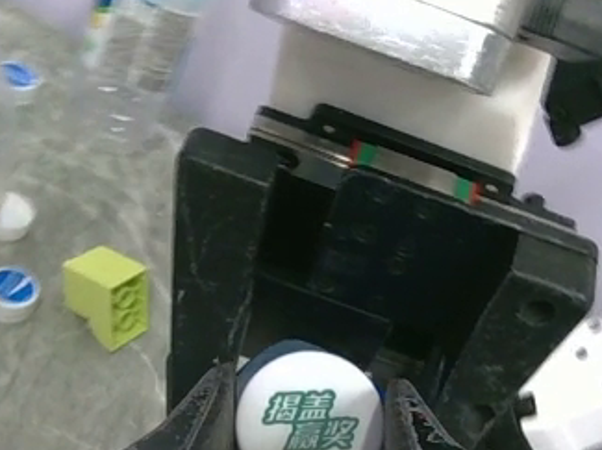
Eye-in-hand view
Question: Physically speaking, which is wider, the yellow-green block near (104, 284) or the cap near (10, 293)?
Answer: The yellow-green block.

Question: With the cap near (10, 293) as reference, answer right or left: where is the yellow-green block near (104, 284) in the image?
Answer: Right.

